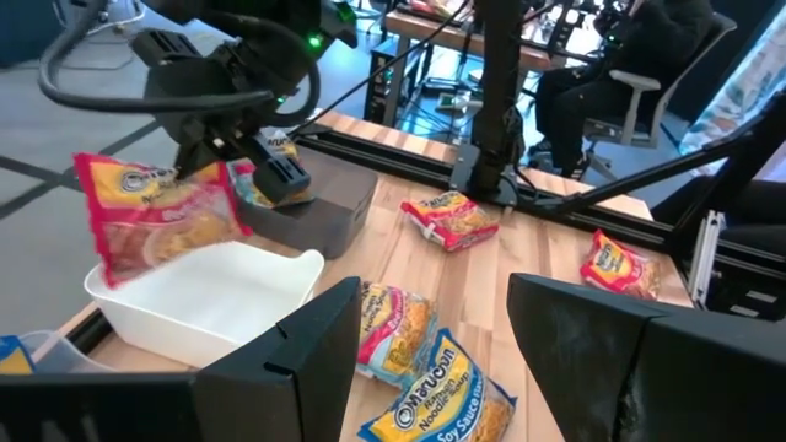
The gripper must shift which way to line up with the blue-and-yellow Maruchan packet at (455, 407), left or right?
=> Right
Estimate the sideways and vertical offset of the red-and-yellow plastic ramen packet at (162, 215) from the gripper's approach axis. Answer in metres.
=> Left: 0.236 m / down: 0.066 m
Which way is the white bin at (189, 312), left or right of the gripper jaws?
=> Left
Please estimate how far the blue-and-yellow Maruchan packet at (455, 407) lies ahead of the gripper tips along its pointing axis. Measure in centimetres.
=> About 19.1 cm
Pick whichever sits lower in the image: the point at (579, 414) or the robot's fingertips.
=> The point at (579, 414)
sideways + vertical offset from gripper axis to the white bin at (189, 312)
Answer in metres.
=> Left: 0.242 m / down: 0.188 m
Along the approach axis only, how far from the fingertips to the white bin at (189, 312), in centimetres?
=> About 28.5 cm
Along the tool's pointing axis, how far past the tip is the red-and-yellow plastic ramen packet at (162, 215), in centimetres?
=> About 26.4 cm
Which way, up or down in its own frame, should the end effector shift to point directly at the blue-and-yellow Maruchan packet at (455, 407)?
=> Down
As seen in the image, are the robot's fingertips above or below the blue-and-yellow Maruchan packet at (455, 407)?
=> Above
